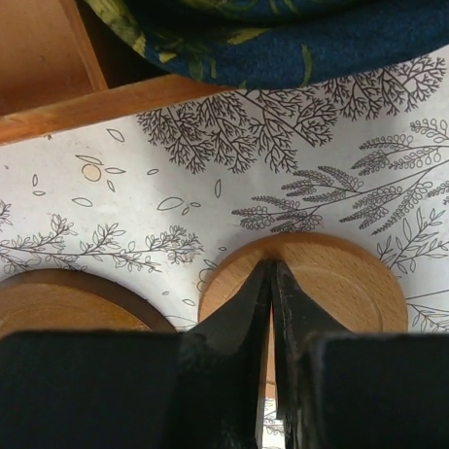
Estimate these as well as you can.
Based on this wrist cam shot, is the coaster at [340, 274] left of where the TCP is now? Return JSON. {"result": false}
